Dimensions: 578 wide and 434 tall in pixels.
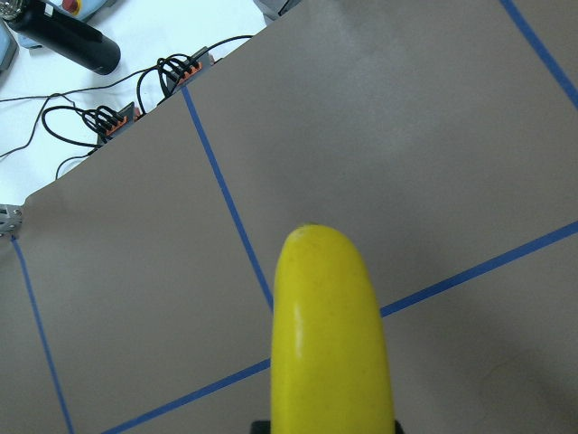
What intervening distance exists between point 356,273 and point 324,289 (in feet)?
0.047

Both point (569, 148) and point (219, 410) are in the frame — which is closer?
point (569, 148)

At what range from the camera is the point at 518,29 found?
445mm

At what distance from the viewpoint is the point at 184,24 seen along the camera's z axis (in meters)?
0.748

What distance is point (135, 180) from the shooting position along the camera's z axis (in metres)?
0.626

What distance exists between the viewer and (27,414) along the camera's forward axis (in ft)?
2.185

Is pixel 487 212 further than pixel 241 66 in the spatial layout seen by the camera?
No

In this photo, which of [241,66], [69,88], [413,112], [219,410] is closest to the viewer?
[413,112]

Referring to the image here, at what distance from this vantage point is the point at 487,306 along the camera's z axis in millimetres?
432

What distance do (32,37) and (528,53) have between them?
28.90 inches

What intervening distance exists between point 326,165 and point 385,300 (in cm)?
17.5

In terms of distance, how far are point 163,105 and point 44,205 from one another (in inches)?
10.90

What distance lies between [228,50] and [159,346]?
19.04 inches

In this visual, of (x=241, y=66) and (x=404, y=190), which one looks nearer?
(x=404, y=190)

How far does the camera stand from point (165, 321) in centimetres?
58.1

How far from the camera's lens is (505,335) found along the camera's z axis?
42.3cm

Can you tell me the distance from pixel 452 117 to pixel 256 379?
389 mm

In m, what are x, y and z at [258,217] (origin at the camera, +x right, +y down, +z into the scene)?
(-0.040, 0.003, 0.542)

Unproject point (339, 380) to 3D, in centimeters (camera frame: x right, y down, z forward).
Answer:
(1.5, 4.9, 12.5)

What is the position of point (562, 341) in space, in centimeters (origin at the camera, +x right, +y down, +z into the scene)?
(26.6, 12.3, 40.4)

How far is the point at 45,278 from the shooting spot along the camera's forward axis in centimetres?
67.8

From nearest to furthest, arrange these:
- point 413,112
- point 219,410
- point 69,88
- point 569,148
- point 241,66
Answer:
point 569,148 < point 413,112 < point 219,410 < point 241,66 < point 69,88

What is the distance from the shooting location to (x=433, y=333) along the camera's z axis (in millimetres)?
449
